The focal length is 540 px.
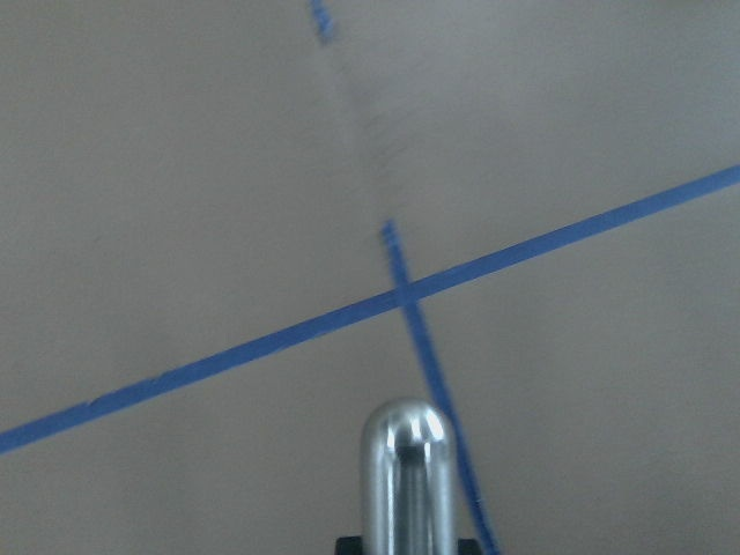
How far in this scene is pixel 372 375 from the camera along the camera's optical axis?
31.1 centimetres

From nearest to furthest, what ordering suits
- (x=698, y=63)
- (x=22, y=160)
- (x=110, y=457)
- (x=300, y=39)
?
(x=110, y=457)
(x=22, y=160)
(x=300, y=39)
(x=698, y=63)

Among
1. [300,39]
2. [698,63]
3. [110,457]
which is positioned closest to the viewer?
[110,457]

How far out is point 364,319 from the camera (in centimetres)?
31.6

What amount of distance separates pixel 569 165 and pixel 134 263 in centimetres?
27.7

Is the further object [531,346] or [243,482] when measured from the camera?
[531,346]

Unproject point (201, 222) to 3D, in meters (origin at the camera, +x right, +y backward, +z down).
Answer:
(-0.100, -0.318, -0.034)

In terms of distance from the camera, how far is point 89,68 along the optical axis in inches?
12.96

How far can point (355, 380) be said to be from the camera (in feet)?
1.015

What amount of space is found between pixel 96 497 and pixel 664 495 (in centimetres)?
32.2

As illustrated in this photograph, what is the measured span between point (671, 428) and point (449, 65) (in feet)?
0.883

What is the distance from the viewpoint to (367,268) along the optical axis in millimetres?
323

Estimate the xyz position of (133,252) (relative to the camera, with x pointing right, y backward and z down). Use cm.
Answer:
(-13.7, -31.1, -1.6)

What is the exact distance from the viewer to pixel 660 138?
36.3 centimetres

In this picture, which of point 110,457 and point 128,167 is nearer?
point 110,457

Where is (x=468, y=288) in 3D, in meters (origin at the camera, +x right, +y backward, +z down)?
(0.060, -0.328, 0.005)

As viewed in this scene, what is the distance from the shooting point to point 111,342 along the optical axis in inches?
11.84

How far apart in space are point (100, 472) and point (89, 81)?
0.754ft

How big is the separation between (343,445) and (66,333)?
167mm

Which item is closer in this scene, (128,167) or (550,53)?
(128,167)

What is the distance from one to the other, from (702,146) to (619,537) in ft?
0.852

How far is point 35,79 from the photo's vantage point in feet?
1.065

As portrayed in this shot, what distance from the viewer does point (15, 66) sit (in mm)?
325
